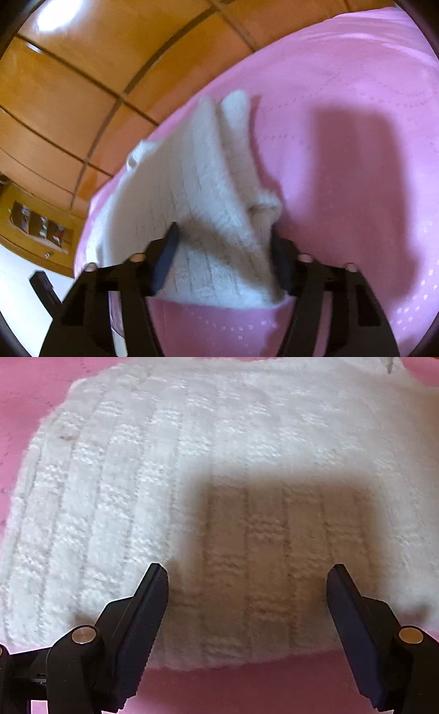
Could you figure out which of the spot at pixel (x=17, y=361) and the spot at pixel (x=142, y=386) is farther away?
the spot at pixel (x=17, y=361)
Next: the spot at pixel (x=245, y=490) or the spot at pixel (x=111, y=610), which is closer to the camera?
the spot at pixel (x=111, y=610)
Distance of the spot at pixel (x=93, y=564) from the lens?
12.7 cm
